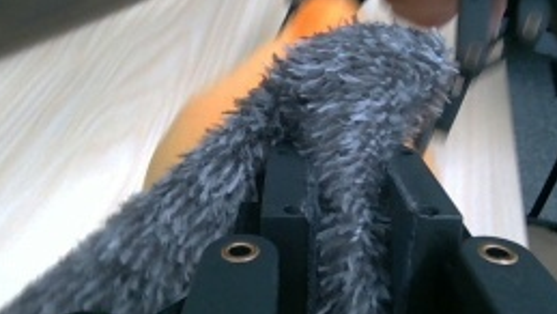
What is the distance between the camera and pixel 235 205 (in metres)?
0.10

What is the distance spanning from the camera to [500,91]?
0.33m

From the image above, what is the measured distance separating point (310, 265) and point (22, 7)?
1.057 feet

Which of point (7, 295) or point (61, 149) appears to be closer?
point (7, 295)

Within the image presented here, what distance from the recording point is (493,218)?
10.31 inches

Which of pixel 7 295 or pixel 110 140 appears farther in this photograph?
pixel 110 140

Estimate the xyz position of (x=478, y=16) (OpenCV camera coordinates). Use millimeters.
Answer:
(69, -49, 157)

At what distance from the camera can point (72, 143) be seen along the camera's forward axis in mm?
269

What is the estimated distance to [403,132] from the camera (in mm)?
99

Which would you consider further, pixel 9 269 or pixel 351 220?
pixel 9 269

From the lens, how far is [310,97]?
101 mm

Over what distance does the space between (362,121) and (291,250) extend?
0.03 m

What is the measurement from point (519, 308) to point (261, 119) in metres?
0.06

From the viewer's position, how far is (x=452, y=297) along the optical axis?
0.241ft

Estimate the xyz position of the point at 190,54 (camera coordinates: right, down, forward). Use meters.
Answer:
(-0.060, -0.071, 0.323)

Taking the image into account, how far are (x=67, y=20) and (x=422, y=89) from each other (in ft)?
0.99

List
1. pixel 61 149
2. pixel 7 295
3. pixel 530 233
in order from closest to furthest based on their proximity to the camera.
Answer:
pixel 7 295, pixel 61 149, pixel 530 233

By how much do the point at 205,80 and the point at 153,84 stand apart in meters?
0.03

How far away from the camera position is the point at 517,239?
25.5cm

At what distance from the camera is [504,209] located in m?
0.27

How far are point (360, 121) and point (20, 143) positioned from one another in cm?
23.4

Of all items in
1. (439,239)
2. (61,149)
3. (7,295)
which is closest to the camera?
(439,239)

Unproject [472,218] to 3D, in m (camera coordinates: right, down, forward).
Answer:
(0.110, 0.035, 0.261)
